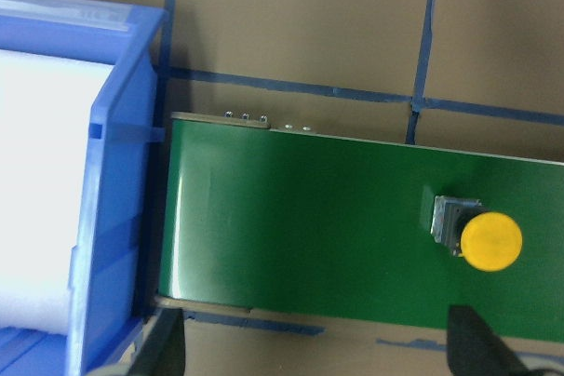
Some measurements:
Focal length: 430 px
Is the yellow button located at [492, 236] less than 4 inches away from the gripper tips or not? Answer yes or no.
No
